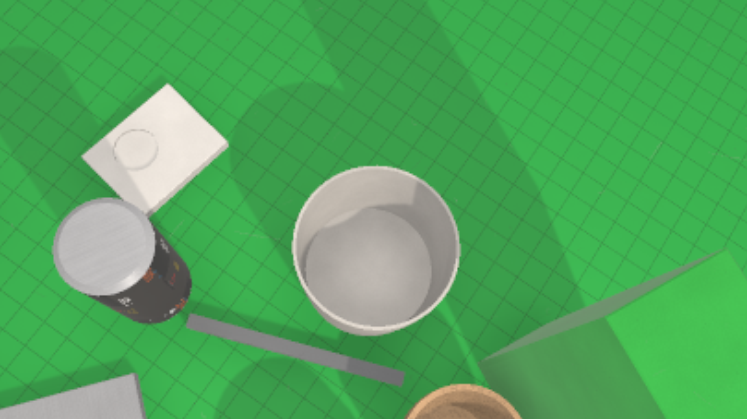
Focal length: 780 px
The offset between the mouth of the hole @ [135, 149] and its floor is 0.003 m.
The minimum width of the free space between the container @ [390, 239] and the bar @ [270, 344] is 0.016 m.
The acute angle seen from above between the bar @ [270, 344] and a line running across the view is 15 degrees.
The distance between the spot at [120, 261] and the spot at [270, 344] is 0.143 m.
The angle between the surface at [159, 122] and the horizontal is 1 degree.
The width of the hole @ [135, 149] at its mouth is 0.031 m.
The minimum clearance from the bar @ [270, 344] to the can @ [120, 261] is 0.008 m.
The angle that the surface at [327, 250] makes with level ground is 0 degrees.
